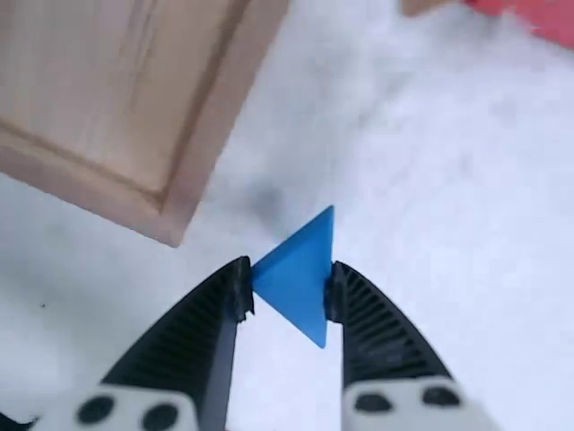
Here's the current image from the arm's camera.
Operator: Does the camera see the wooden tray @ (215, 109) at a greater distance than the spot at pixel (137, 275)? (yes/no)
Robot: no
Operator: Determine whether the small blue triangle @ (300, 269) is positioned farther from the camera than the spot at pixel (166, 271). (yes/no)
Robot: no
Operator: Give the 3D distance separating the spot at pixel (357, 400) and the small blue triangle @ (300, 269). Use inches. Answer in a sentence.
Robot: The real-world distance between the spot at pixel (357, 400) and the small blue triangle @ (300, 269) is approximately 1.9 inches.
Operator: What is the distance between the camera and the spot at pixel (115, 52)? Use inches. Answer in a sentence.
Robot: Measured from the camera, the spot at pixel (115, 52) is 4.6 inches away.
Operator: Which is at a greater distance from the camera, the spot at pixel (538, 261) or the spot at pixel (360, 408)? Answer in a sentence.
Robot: Measured from the camera, the farther of the spot at pixel (538, 261) and the spot at pixel (360, 408) is the spot at pixel (538, 261).
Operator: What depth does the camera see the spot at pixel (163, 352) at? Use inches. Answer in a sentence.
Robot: The range from the camera to the spot at pixel (163, 352) is 3.5 inches.
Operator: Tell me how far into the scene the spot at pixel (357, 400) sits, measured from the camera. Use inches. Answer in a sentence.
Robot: Measured from the camera, the spot at pixel (357, 400) is 2.9 inches away.
